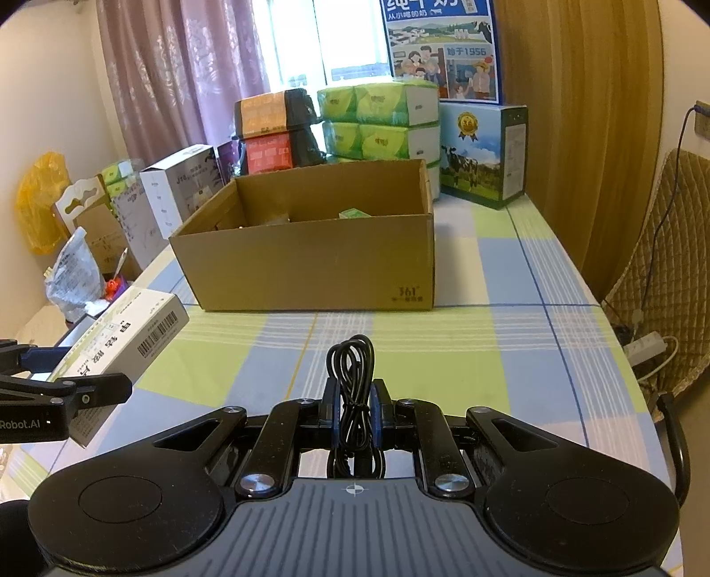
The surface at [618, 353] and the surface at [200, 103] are 183.8 cm apart.
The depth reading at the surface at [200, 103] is 132.0 cm.
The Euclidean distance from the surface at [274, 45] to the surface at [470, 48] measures 130.3 cm.
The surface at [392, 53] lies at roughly 52.9 cm from the camera.
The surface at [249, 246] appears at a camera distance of 37.6 cm.
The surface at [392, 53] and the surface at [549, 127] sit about 40.0 cm from each other.
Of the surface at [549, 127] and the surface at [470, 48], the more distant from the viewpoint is the surface at [549, 127].
